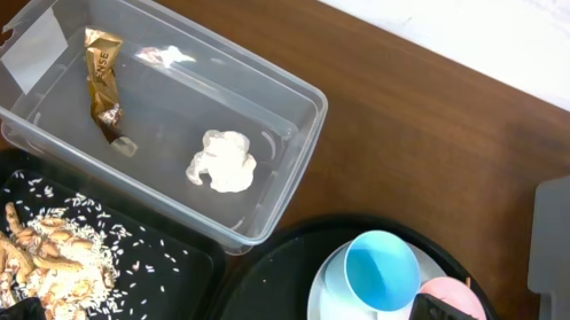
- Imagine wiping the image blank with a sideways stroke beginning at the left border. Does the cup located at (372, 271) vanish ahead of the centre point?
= no
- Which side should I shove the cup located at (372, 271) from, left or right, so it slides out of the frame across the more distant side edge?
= right
